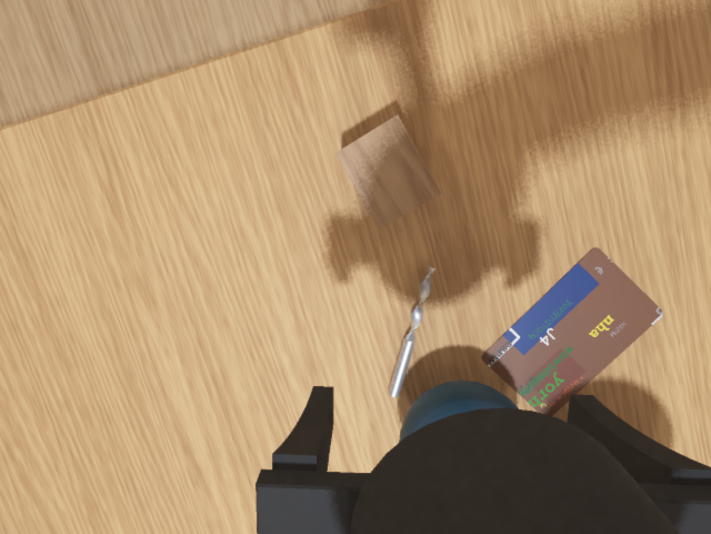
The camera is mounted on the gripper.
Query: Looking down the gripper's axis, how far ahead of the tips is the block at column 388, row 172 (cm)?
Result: 6.5
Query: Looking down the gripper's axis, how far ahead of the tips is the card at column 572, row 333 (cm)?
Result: 10.1
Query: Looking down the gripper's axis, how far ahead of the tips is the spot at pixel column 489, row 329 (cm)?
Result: 10.2
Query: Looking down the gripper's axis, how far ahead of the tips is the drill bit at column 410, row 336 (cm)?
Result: 9.7
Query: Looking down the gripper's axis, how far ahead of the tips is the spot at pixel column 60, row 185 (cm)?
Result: 10.5
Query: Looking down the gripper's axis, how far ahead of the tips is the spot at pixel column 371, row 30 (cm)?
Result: 10.6
